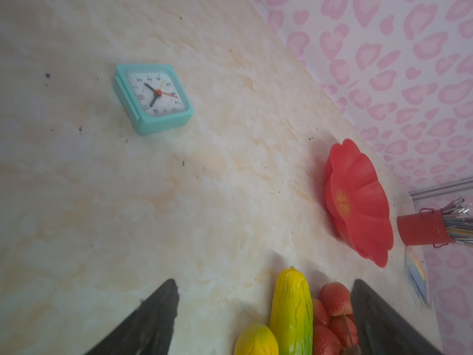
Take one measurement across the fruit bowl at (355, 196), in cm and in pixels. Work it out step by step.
Real size ≈ 24.4 cm
Edges: (332, 146), (384, 266)
Apparent size = √((384 − 332)² + (266 − 146)²) = 131 px
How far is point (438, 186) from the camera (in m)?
0.820
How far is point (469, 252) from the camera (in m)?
0.690
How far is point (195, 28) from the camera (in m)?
0.317
